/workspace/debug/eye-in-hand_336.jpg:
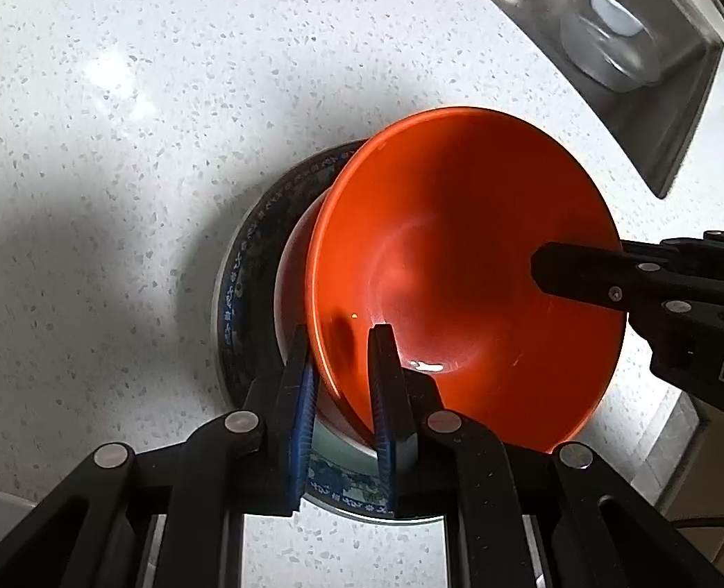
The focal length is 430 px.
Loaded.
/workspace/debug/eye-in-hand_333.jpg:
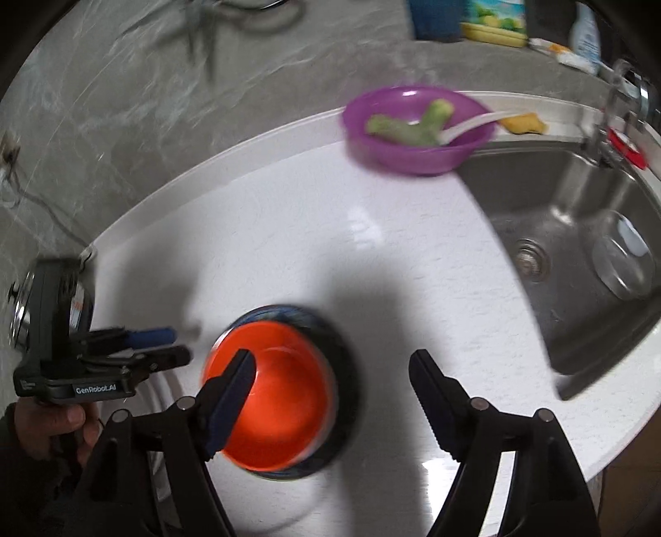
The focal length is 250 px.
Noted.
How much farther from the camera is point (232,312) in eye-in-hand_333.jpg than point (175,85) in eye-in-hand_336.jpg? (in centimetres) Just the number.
8.3
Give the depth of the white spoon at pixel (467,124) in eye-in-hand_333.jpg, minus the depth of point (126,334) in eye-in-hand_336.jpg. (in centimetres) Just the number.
8.6
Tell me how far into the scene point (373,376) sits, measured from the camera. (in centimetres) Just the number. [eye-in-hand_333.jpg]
20.0
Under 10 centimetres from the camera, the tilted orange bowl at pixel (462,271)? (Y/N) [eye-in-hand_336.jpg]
N
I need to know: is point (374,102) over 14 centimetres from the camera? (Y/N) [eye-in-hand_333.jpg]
Y
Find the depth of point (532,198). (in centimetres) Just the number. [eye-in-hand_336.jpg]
15.7
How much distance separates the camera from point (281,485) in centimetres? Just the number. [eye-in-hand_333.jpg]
17.0
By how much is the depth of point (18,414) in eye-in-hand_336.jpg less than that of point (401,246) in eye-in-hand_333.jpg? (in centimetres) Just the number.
11.6
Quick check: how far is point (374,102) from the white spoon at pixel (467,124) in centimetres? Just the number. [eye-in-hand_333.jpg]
14.9
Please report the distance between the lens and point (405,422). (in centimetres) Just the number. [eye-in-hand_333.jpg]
17.4
